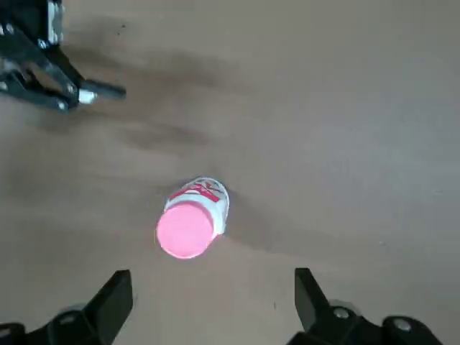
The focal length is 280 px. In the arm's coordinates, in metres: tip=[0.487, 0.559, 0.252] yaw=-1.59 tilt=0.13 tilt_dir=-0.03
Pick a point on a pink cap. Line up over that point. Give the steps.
Pink cap: at (185, 228)
Going straight down, the gripper lands at: (225, 214)
Gap right in the image ≈ -0.021 m
Gap up in the image ≈ 0.018 m, ignoring height (the point only appears below the landing spot because of the viewpoint)
Image right, in the arm's axes = (cos(yaw), sin(yaw)) = (cos(-1.59), sin(-1.59)) = (-0.019, -1.000)
Image up, in the arm's axes = (-sin(yaw), cos(yaw)) = (1.000, -0.019)
Move = gap right × image right + gap up × image up = -0.021 × (-0.019, -1.000) + 0.018 × (1.000, -0.019) = (0.018, 0.021) m
Target = tip + move = (0.487, 0.559) + (0.018, 0.021) = (0.505, 0.580) m
Length of the move = √(0.018² + 0.021²) = 0.028 m
Lined up to begin with (within 0.02 m)? 0.028 ≥ 0.02, so no
